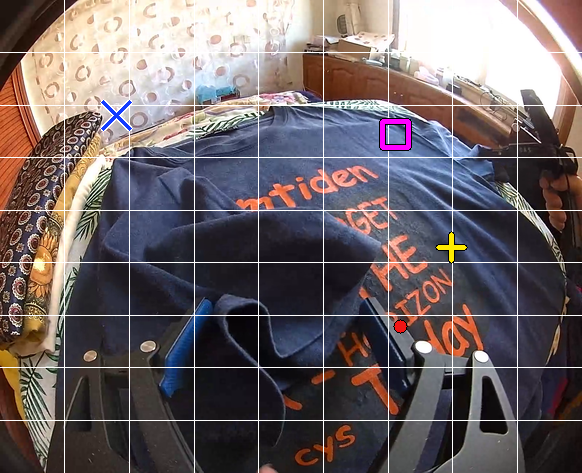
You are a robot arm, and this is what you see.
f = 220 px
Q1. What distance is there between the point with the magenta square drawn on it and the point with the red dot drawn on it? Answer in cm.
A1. 25.9 centimeters

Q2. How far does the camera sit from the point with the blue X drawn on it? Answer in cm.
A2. 115.9 centimeters

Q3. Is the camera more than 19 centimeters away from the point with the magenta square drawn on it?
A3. yes

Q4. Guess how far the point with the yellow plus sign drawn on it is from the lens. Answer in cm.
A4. 13.9 centimeters

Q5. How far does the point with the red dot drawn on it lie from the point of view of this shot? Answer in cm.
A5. 8.1 centimeters

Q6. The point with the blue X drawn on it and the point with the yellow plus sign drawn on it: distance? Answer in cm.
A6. 204.3 centimeters

